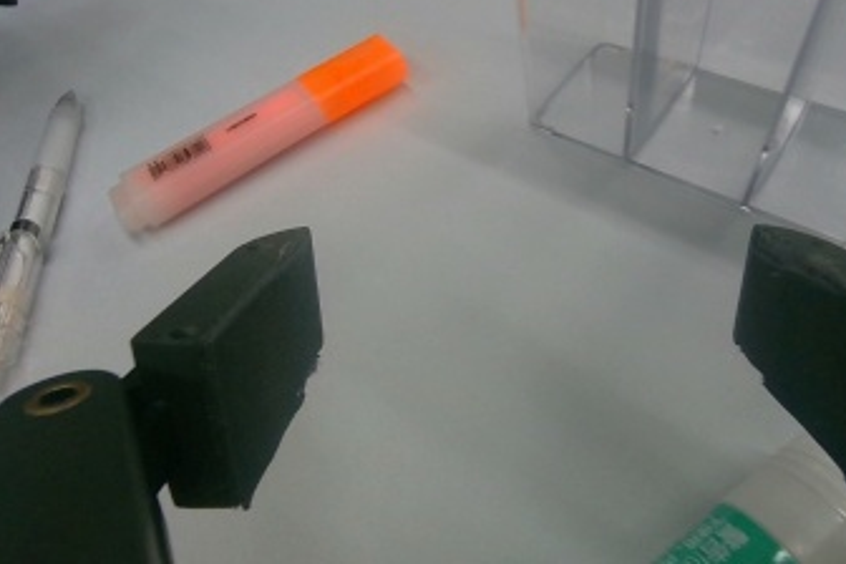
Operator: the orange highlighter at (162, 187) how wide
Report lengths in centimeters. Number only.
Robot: 2.0
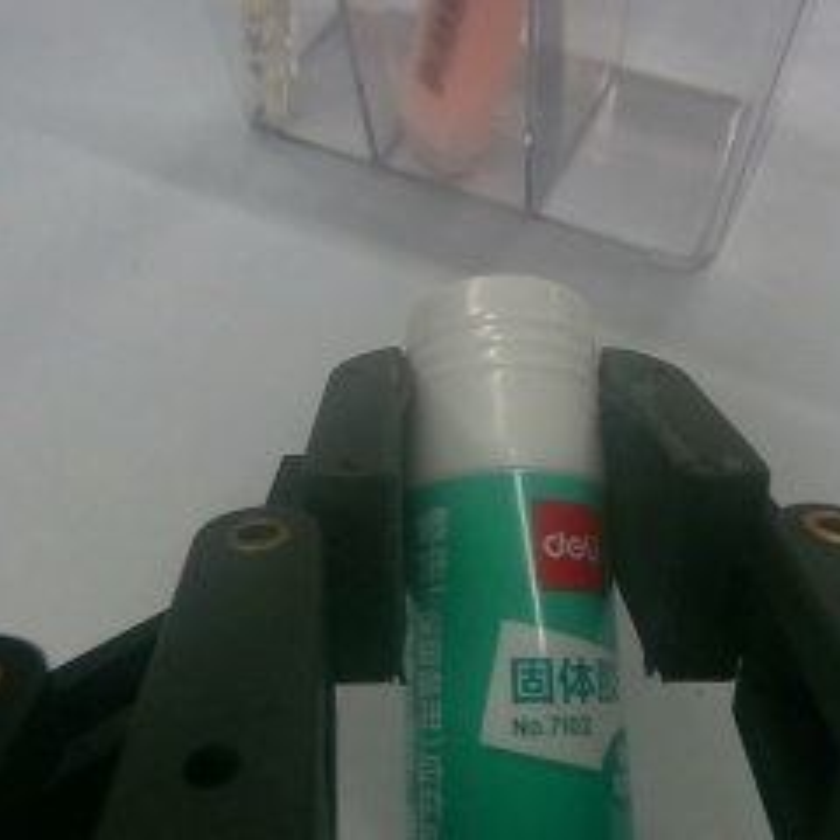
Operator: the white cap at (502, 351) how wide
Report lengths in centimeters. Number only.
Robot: 2.3
